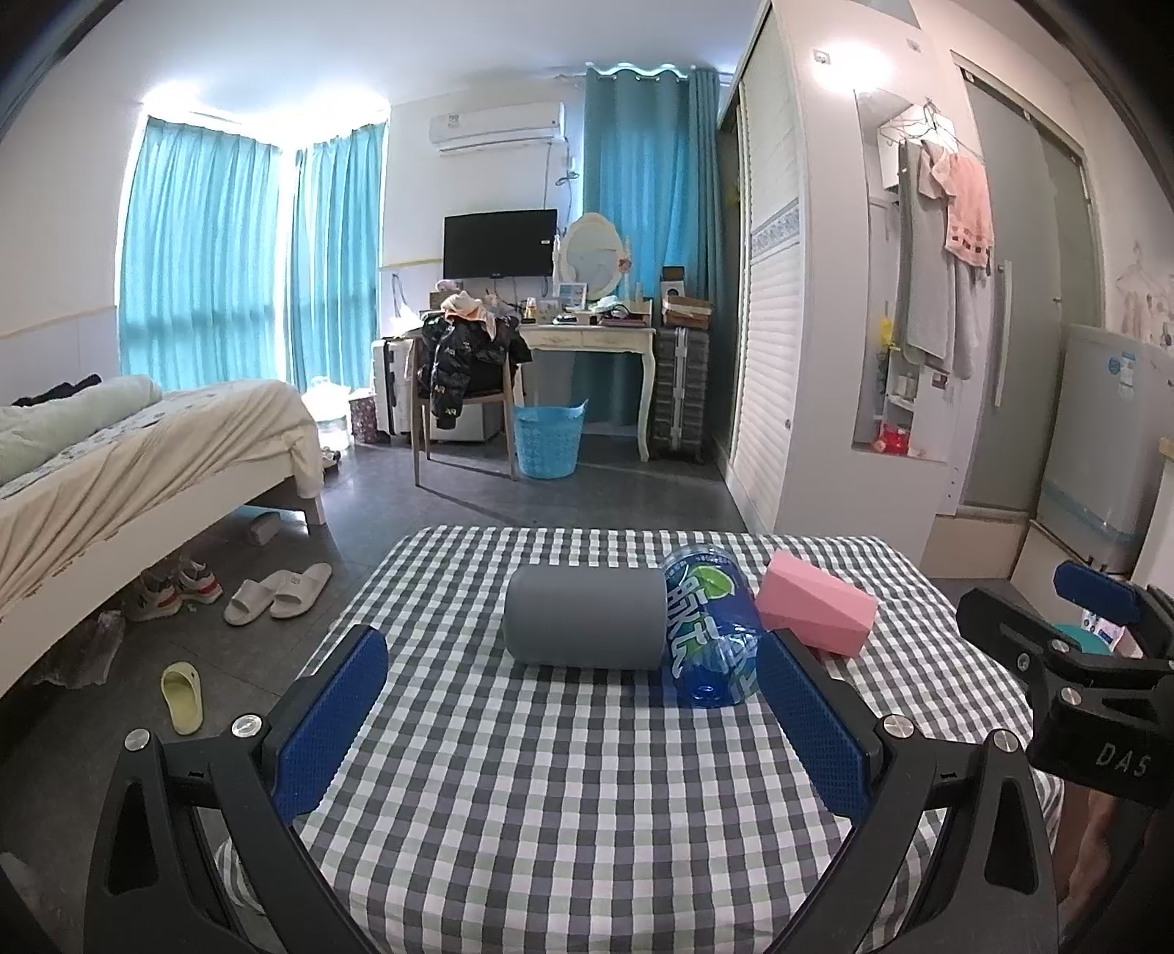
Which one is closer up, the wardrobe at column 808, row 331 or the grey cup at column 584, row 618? That would be the grey cup.
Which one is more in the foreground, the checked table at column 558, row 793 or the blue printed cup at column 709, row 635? It's the checked table.
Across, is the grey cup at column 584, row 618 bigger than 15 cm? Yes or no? no
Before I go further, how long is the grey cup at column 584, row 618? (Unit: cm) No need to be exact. I make the grey cup at column 584, row 618 about 10 cm.
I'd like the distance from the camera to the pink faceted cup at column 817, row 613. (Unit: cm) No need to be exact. Depth: 29 cm.
